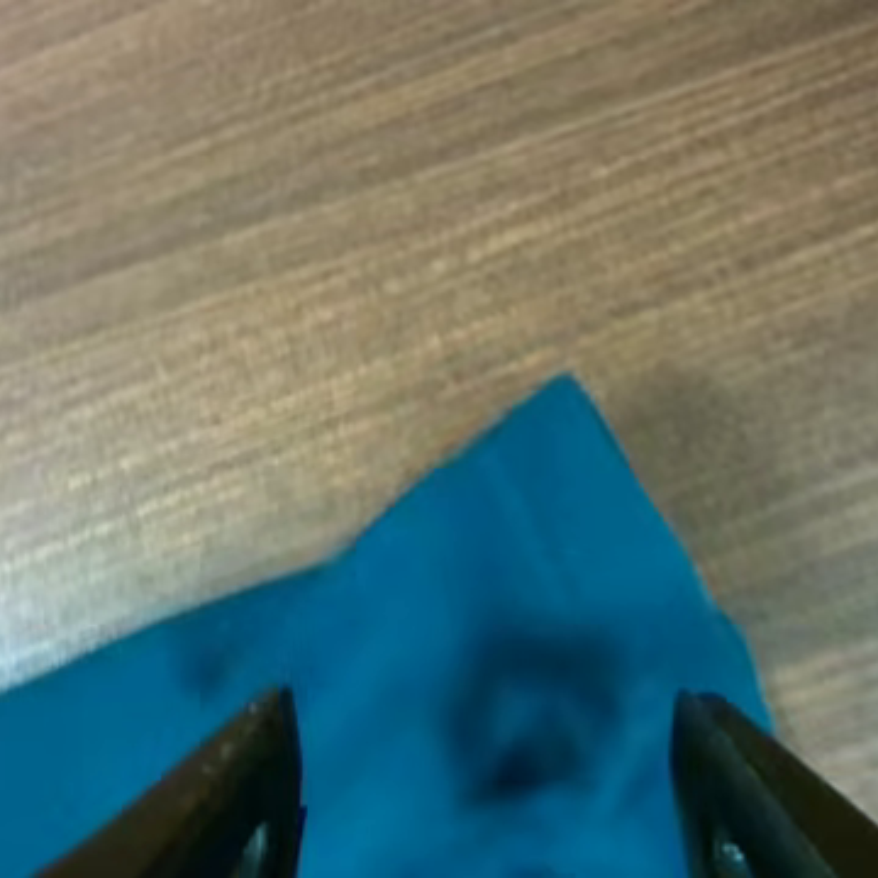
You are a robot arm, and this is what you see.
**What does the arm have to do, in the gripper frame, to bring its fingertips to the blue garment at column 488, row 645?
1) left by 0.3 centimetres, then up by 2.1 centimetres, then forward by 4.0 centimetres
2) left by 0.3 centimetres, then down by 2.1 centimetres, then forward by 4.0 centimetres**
2)

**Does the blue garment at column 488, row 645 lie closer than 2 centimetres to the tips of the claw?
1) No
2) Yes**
1)

